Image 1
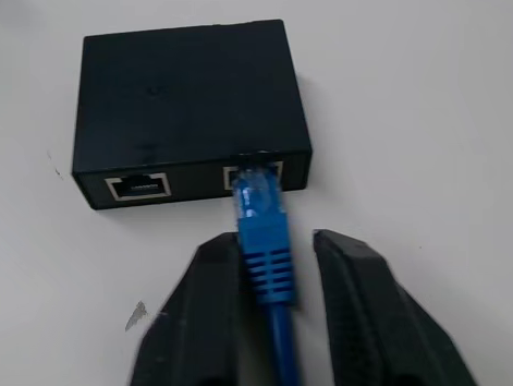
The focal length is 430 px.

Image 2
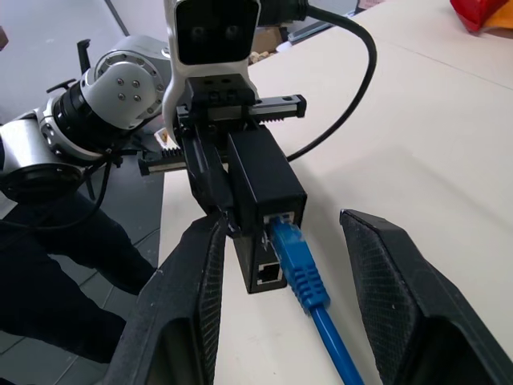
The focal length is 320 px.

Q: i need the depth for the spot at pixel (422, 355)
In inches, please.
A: 2.4 in
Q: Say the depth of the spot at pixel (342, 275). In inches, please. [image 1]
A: 3.0 in
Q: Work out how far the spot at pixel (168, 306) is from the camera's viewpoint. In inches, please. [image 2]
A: 2.4 in
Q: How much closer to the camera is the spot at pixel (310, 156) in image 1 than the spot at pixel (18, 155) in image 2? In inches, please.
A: 5.7 in
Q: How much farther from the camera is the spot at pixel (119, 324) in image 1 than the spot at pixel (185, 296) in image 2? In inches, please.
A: 1.5 in
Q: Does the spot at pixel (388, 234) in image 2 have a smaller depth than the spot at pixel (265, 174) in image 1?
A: yes
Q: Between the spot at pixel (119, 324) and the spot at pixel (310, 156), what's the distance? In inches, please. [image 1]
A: 2.4 in
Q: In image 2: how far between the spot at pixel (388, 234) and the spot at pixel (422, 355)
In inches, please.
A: 1.0 in
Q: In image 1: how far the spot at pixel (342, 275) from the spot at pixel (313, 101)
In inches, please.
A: 2.8 in
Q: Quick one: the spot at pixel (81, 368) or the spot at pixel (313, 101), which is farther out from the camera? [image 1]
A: the spot at pixel (313, 101)
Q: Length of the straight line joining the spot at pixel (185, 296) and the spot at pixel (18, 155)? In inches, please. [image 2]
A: 10.2 in
